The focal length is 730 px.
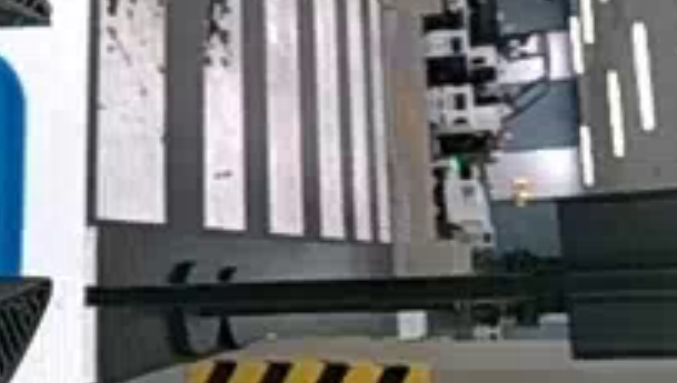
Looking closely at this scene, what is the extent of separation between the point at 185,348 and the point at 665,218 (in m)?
1.53

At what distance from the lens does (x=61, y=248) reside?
20.69 inches

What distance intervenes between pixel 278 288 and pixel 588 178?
665.4 centimetres

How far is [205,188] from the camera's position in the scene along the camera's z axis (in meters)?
2.64

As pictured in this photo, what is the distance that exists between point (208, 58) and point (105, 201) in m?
0.94

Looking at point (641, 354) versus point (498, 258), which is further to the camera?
point (498, 258)

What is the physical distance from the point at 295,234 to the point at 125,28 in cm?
179.6

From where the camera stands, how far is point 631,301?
4.941 ft

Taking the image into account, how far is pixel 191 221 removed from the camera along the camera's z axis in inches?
99.10

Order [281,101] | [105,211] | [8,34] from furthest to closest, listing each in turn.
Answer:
[281,101], [105,211], [8,34]

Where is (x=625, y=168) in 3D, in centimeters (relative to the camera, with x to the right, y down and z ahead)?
(268.0, -23.2, 701.2)

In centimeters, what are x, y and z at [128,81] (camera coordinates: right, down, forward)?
(-63.2, -33.1, 211.7)

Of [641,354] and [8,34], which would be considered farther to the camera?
[641,354]

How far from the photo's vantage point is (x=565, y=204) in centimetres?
158.2

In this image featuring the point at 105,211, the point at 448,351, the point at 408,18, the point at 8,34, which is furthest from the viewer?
the point at 408,18

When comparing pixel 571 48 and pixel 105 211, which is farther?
pixel 571 48

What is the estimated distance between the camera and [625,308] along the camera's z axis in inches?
59.58

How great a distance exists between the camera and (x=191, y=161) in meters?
2.54

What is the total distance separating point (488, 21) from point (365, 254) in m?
3.67

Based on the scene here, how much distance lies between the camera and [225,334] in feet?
8.84

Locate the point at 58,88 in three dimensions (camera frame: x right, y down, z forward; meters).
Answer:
(-0.212, -0.078, 0.530)

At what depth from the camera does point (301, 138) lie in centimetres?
390.3

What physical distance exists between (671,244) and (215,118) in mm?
1749
